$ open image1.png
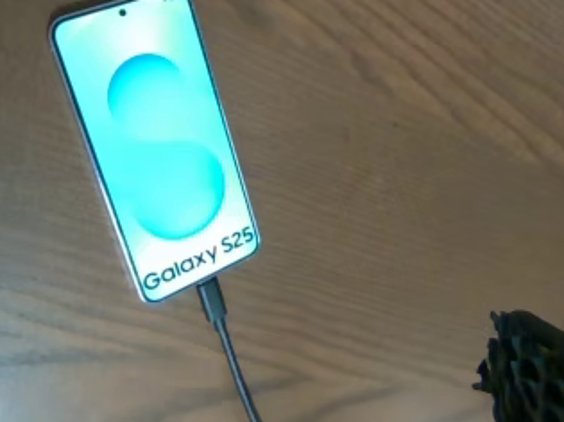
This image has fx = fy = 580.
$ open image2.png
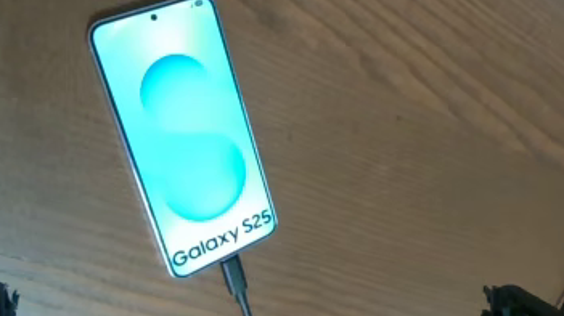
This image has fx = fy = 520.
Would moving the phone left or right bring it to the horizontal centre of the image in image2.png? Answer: Right
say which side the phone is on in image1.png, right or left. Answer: Left
